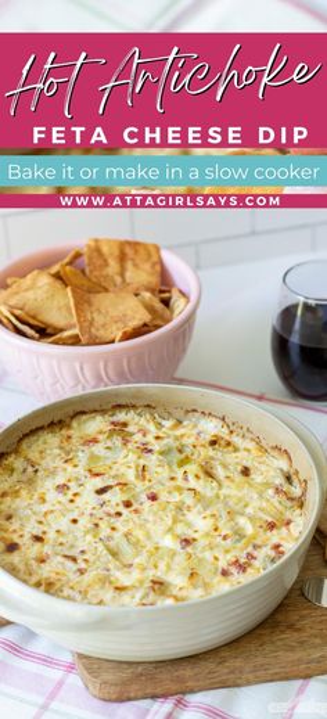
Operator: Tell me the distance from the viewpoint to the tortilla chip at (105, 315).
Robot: roughly 110.0 cm
